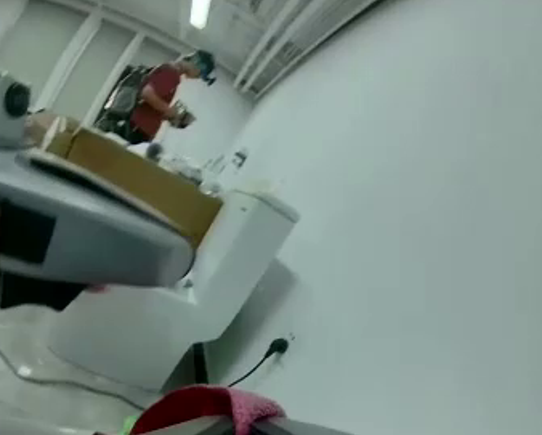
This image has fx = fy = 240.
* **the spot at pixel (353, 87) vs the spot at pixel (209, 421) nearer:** The spot at pixel (209, 421)
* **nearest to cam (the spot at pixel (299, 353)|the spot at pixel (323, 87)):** The spot at pixel (299, 353)
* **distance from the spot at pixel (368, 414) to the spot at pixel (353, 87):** 128 cm
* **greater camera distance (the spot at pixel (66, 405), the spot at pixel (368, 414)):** The spot at pixel (66, 405)
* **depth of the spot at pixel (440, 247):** 38 cm
